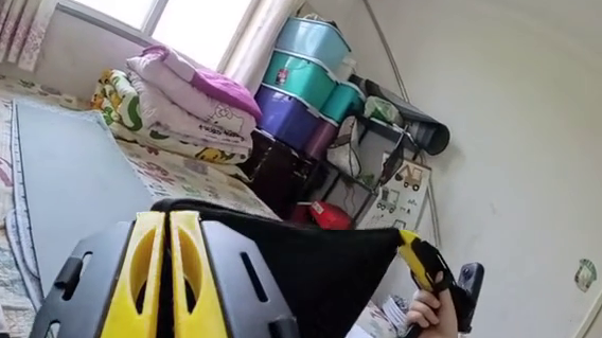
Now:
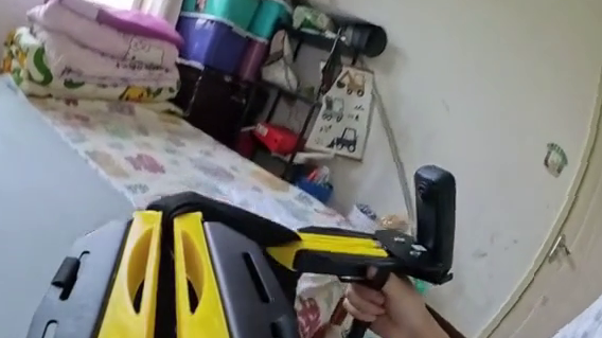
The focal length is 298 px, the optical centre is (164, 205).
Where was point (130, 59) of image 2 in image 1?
[213, 123]
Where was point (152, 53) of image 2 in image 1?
[233, 121]
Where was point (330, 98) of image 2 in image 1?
[387, 188]
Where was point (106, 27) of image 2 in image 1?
[197, 90]
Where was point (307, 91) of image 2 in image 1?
[367, 178]
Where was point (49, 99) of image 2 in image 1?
[134, 144]
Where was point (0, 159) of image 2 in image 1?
[97, 201]
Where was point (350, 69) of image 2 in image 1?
[410, 163]
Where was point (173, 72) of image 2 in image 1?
[248, 141]
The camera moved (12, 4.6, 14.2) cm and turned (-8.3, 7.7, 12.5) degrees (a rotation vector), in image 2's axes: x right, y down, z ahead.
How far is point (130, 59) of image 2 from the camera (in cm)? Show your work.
Match in image 1: (213, 123)
Lens distortion: too large to triangulate
Estimated depth ≈ 161.9 cm
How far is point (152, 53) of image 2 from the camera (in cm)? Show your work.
Match in image 1: (233, 121)
Lens distortion: too large to triangulate
Estimated depth ≈ 166.7 cm
